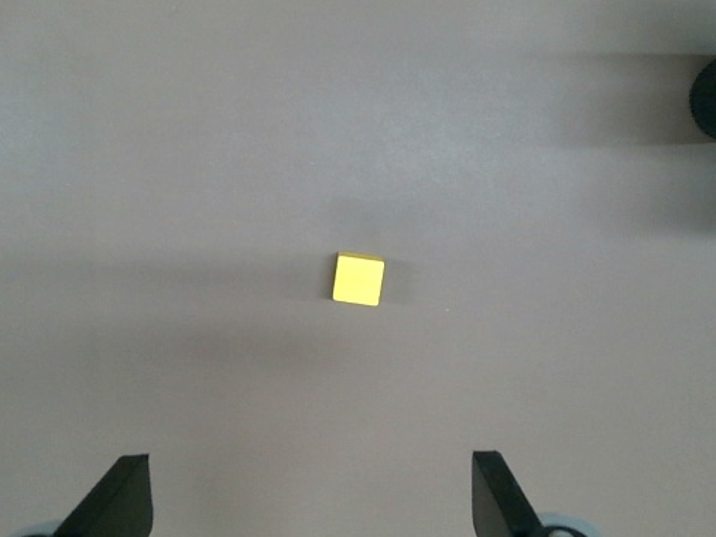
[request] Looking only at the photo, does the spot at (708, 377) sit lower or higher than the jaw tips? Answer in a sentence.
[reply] The spot at (708, 377) is higher in the photo.
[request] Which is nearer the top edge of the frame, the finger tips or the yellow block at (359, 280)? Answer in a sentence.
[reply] The yellow block at (359, 280) is closer to the top edge than the finger tips.
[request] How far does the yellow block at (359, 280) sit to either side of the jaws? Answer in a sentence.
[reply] The lateral shift required before the jaws line up with the yellow block at (359, 280) is 1.1in to the right.
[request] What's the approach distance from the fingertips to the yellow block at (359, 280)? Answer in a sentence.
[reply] Measured along the approach axis, the fingertips are short of the yellow block at (359, 280) by 16.8in.
